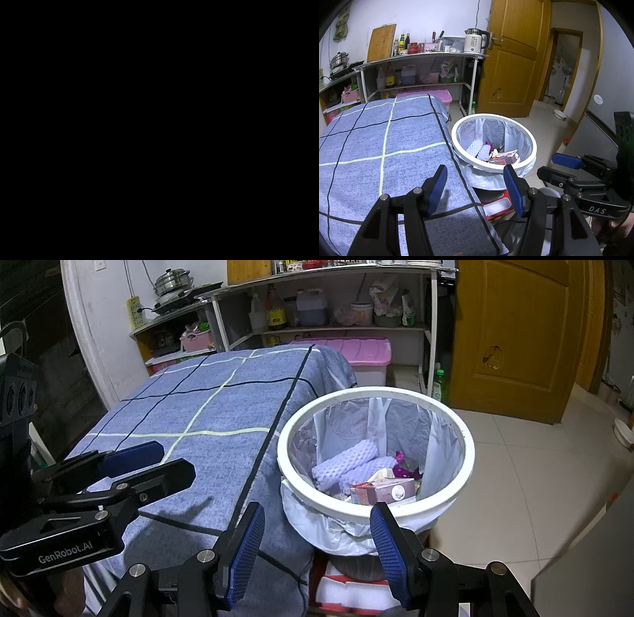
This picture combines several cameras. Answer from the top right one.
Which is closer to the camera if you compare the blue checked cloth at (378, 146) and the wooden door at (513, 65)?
the blue checked cloth
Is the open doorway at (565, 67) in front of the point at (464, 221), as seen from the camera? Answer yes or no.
no
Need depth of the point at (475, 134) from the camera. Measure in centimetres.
~42.8cm
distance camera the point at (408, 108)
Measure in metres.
~0.392m
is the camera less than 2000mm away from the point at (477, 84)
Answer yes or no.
yes
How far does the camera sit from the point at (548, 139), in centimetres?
~129.2cm
